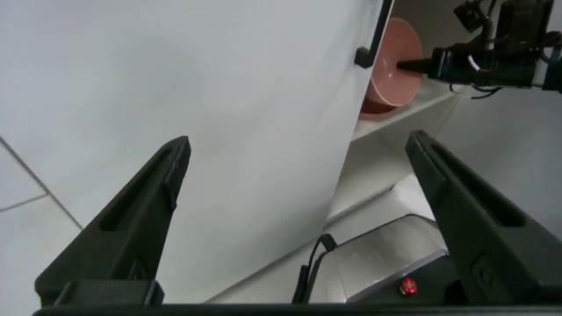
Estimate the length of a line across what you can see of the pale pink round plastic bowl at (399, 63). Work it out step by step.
Actual span ≈ 14.9 cm
Endpoints: (389, 104), (410, 27)
Span in pixels = √((410 - 389)² + (104 - 27)²) = 80 px
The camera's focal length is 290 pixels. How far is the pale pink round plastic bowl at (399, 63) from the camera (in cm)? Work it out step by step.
Depth = focal length · actual span / span in pixels = 290 · 14.9 / 80 = 54.0 cm
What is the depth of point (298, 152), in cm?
38.9
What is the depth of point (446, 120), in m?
0.72
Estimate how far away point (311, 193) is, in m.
0.50
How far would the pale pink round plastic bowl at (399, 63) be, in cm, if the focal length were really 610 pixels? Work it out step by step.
Depth = focal length · actual span / span in pixels = 610 · 14.9 / 80 = 113.6 cm
